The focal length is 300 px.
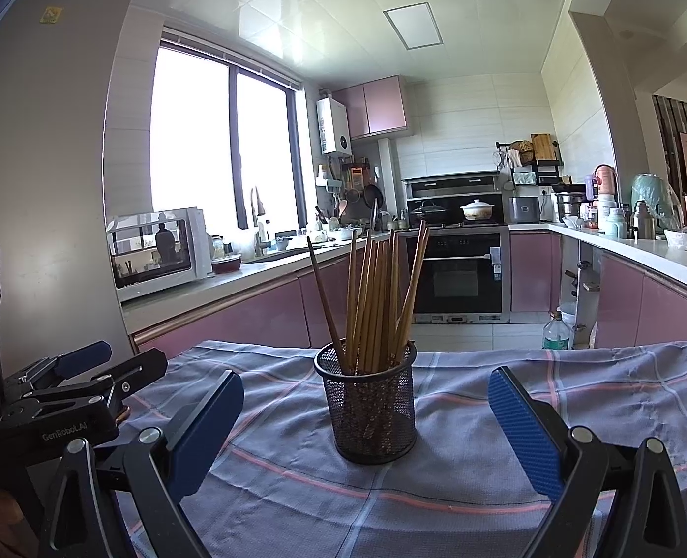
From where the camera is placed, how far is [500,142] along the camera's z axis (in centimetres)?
232.5

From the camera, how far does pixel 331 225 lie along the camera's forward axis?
239.3cm

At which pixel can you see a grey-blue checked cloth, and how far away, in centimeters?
(461, 489), 18.2 centimeters

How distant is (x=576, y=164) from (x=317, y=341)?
7.577 ft

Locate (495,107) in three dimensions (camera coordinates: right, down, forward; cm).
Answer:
(140.0, -164.8, 225.7)

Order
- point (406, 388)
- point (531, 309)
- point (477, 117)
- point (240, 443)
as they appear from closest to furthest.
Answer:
1. point (406, 388)
2. point (240, 443)
3. point (531, 309)
4. point (477, 117)

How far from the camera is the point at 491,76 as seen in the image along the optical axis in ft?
7.143

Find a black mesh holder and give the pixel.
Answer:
[370,403]

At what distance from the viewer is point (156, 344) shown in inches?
24.86

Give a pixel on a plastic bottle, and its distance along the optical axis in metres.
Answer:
(556, 330), 1.389 metres

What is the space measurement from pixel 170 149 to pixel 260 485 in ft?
5.415

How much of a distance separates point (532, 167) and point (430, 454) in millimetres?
2798

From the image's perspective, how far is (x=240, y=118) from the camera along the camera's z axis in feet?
5.978

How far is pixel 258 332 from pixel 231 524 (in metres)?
0.831

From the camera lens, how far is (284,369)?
1.432ft

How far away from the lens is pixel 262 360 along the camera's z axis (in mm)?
476

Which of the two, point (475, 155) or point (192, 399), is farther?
point (475, 155)

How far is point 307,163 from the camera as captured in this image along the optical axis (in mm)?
2419

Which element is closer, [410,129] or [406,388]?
[406,388]

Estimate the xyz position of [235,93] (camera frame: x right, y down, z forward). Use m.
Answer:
(-0.765, -1.286, 1.712)
